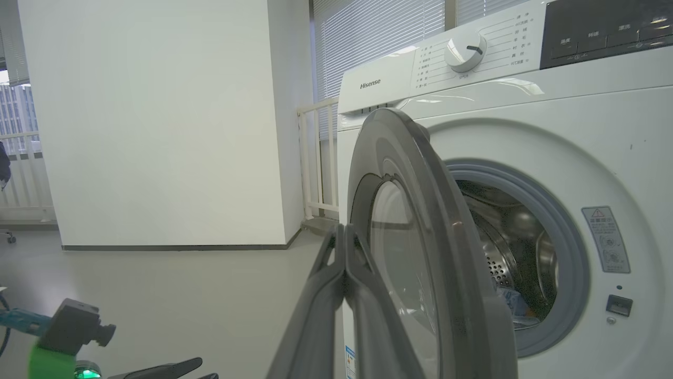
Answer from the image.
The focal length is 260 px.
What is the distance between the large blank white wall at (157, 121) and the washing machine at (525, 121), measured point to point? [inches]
~69.1 inches.
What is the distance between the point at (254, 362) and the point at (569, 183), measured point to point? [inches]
~36.1 inches.
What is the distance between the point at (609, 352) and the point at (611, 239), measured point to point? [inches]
~5.4 inches.
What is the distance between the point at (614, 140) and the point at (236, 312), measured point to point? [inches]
~47.4 inches.
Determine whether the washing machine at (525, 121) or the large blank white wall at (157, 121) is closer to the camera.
The washing machine.
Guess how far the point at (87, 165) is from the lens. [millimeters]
~1535 millimeters.
